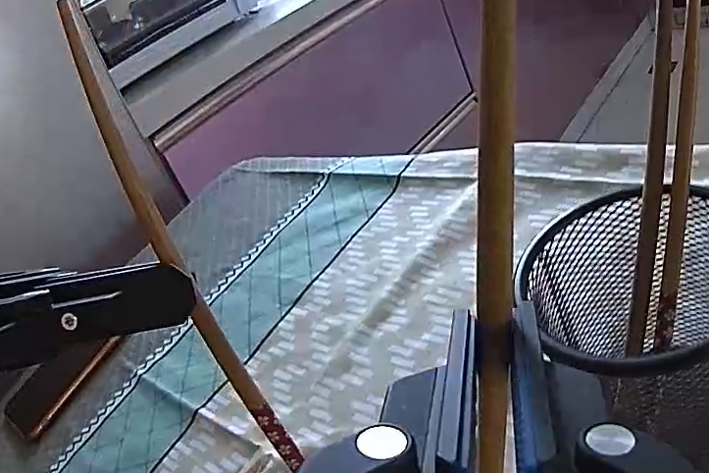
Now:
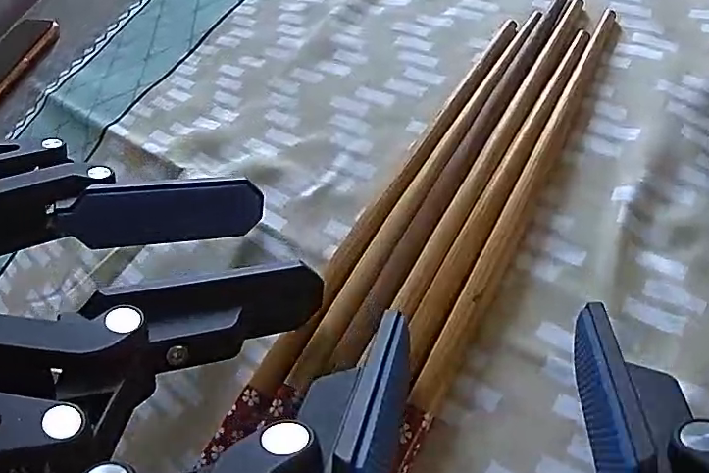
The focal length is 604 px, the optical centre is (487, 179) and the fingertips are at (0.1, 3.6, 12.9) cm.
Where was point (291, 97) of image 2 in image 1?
[325, 400]
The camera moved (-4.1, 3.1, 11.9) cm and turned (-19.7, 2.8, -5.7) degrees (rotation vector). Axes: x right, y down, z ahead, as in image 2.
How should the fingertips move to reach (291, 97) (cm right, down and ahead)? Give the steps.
Same point in image 1: (325, 400)
Lens distortion: too large to triangulate
Depth by eye ≈ 21.0 cm
Right of the camera ≈ -7.1 cm
Down from the camera ≈ -3.0 cm
From the fingertips = (right, down, depth) - fingertips = (-7.1, -3.0, 21.0) - (0.1, 3.6, 12.9) = (-7.2, -6.6, 8.1) cm
Would the fingertips close on that exact spot? no
